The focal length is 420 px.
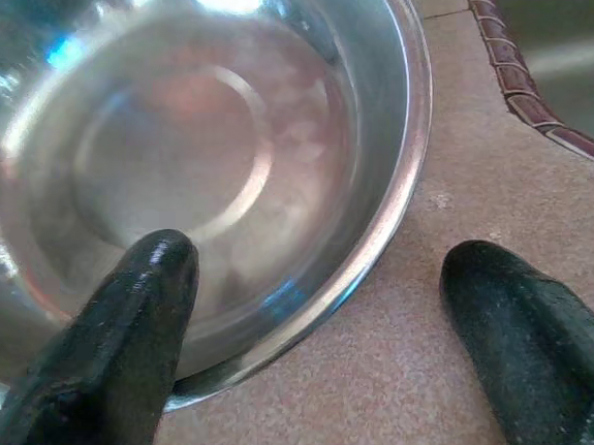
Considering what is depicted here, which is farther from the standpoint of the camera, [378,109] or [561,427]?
[378,109]

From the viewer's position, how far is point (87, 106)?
0.522ft

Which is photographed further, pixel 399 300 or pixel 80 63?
pixel 80 63

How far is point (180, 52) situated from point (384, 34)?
8.6cm

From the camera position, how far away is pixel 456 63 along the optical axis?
0.17 metres

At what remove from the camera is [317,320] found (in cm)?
8.4

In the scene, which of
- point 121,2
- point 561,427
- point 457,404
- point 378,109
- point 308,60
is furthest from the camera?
point 121,2

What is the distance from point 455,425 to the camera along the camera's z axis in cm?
8.8

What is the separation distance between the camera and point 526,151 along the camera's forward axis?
0.425 ft

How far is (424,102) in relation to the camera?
9.4 cm

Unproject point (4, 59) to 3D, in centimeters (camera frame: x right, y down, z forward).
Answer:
(-11.0, -6.2, 15.4)

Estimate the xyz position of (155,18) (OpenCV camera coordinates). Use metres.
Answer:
(-0.055, -0.079, 0.160)

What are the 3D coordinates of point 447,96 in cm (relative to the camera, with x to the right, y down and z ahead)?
(5.7, -4.8, 15.7)

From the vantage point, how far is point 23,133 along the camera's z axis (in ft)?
0.51

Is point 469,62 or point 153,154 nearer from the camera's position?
point 153,154

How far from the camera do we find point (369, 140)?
11.6 cm

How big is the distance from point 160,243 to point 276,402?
49mm

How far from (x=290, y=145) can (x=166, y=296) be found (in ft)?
0.23

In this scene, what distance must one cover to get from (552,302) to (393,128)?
0.177 feet

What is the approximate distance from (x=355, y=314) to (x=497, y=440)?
0.139ft

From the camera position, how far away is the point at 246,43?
0.487 feet

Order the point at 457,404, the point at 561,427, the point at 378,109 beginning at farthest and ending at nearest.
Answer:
the point at 378,109, the point at 457,404, the point at 561,427
